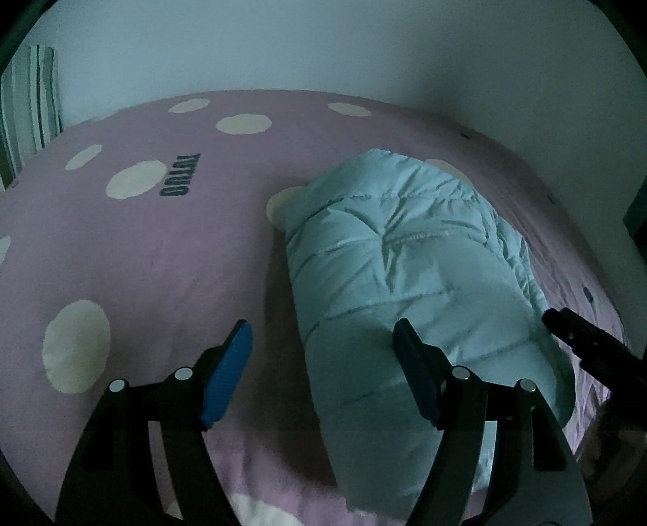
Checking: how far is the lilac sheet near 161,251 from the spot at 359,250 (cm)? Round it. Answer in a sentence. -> Measured point to point, the lilac sheet near 161,251 and the spot at 359,250 are 18 cm apart.
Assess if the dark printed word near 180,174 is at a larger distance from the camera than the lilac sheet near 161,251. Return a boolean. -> True
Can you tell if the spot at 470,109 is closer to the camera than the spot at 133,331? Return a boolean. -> False
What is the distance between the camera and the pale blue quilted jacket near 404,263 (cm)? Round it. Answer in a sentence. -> The camera is separated from the pale blue quilted jacket near 404,263 by 14 cm.
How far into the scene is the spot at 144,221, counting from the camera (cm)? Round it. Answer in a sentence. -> In this image, the depth of the spot at 144,221 is roughly 21 cm.
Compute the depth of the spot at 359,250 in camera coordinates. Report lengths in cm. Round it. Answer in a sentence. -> In this image, the depth of the spot at 359,250 is roughly 15 cm.
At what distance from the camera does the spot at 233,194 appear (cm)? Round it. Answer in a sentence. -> The spot at 233,194 appears at a camera distance of 26 cm.
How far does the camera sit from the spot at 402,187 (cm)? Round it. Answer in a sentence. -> Relative to the camera, the spot at 402,187 sits at a depth of 19 cm.
